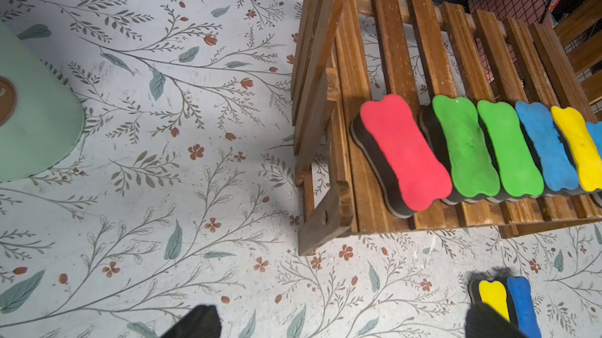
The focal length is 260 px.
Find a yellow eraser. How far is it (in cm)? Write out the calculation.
Position in the image: (595, 179)
Opposite edges: (566, 108), (599, 189)
Apparent size = sqrt((599 - 566)^2 + (189 - 108)^2) = 87 px
Physical size: about 6.6 cm
Distance = focal length * physical size / apparent size = 260 * 6.6 / 87 = 19.7 cm
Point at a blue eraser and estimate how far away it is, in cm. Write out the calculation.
Position in the image: (558, 171)
Opposite edges: (531, 103), (565, 189)
Apparent size = sqrt((565 - 531)^2 + (189 - 103)^2) = 92 px
Physical size: about 6.7 cm
Distance = focal length * physical size / apparent size = 260 * 6.7 / 92 = 18.9 cm
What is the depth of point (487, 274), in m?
0.339
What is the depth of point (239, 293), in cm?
25.4
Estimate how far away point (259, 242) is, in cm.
27.6
